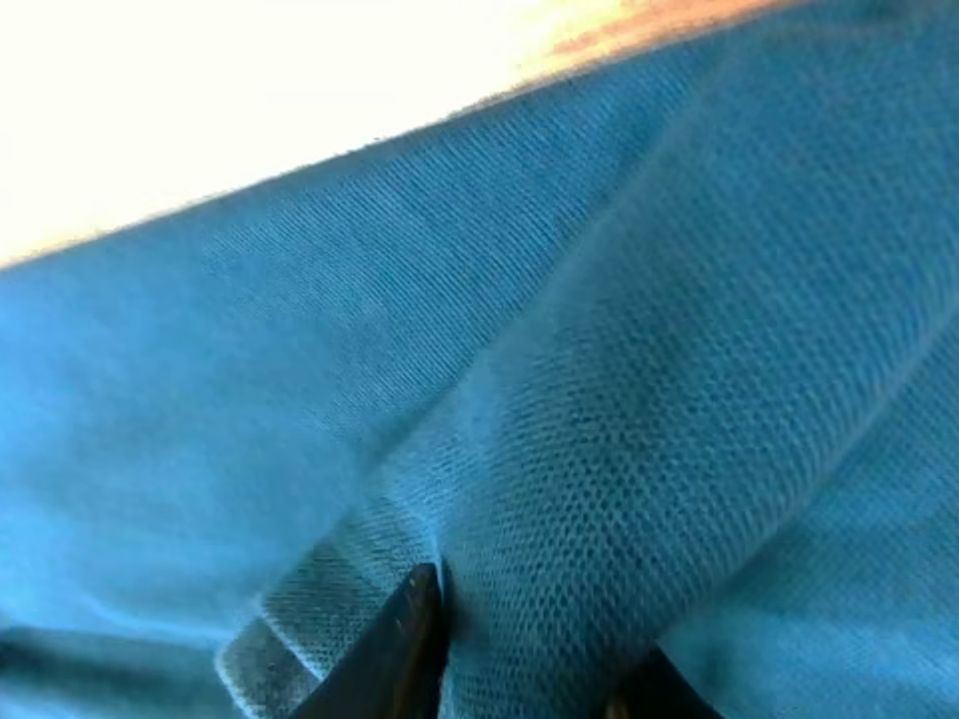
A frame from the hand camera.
### In the left-right direction, how far is the blue fabric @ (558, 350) from the fingers?
Right: 0.6 cm.

### How far ahead along the tool axis is the blue fabric from the TCP?
1.0 cm.

